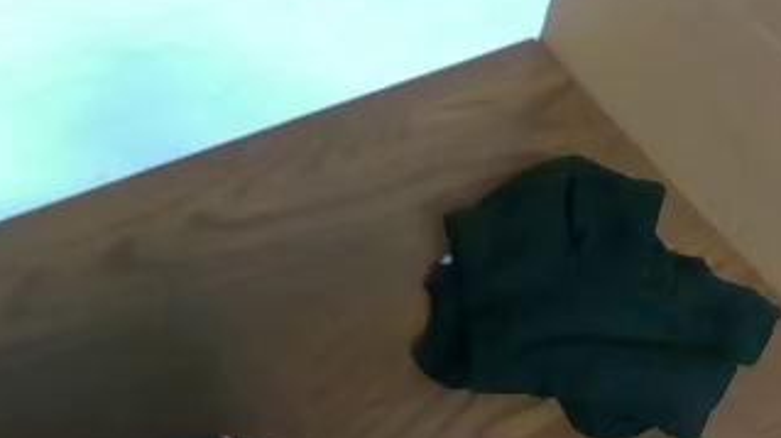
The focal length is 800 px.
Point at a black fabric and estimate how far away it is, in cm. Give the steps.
Pixel: (588, 319)
Edges: (452, 248), (757, 357)
Size in pixels = sqrt((757 - 452)^2 + (357 - 248)^2) = 324 px
Actual size ≈ 21.4 cm
Distance from the camera = focal length * actual size / size in pixels = 800 * 21.4 / 324 = 52.8 cm
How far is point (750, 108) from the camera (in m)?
0.578
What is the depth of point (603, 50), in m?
0.707
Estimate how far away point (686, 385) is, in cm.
51.8
